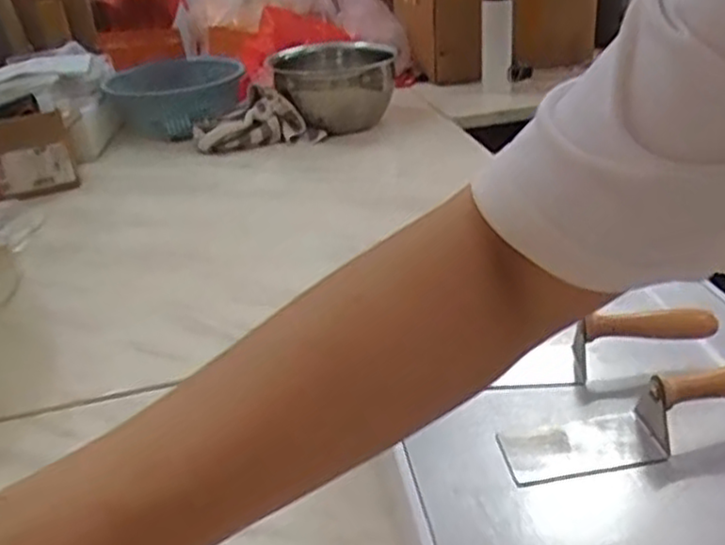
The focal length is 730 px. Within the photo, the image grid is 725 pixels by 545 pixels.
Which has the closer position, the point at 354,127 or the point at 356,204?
the point at 356,204

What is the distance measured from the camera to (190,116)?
5.725ft

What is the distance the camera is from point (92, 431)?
0.80 meters

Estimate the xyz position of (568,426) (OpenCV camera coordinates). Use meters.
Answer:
(0.140, 0.105, 0.489)

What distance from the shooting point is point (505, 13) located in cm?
175.9

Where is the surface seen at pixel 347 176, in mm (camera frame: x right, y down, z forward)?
(-29, -192, 1482)

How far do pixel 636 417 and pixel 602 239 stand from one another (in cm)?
25.7

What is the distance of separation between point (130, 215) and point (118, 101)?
53.3 centimetres

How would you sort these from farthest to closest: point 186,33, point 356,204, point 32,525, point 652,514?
1. point 186,33
2. point 356,204
3. point 652,514
4. point 32,525

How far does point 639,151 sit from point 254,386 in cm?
15.5

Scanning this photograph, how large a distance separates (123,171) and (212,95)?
0.37 m

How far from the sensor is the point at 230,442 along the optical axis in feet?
0.75

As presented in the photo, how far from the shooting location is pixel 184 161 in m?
1.55

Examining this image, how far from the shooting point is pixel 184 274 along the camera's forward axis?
109.9 cm

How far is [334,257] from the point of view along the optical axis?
53.15 inches

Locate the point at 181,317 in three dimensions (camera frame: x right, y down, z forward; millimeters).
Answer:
(-249, 62, 1018)

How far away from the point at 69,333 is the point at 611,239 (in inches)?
32.22

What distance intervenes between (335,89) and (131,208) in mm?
516

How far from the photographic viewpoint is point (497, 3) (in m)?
1.74

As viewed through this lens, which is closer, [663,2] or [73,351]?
[663,2]

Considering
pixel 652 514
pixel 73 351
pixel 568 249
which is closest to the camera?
pixel 568 249

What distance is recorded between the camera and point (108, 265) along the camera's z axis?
1.12m

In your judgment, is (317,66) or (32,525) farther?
(317,66)
